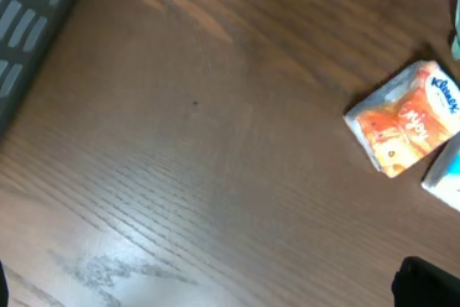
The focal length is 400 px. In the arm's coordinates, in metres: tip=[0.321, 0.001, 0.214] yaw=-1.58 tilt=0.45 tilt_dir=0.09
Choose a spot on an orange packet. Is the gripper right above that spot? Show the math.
Orange packet: pixel (413, 113)
Going straight down, the gripper lands at: (207, 182)
Offset right in the image ≈ 0.141 m
Offset up in the image ≈ 0.052 m
Image right, in the arm's axes = (cos(yaw), sin(yaw)) = (cos(-1.58), sin(-1.58)) = (-0.009, -1.000)
Image up, in the arm's axes = (-sin(yaw), cos(yaw)) = (1.000, -0.009)
Move = offset right * image right + offset up * image up = 0.141 * (-0.009, -1.000) + 0.052 * (1.000, -0.009) = (0.051, -0.141) m
Goal = tip + move = (0.321, 0.001) + (0.051, -0.141) = (0.372, -0.140) m
Distance to move = sqrt(0.051^2 + (-0.141)^2) = 0.150 m
Lined up (within 0.02 m)? 0.150 >= 0.02, so no
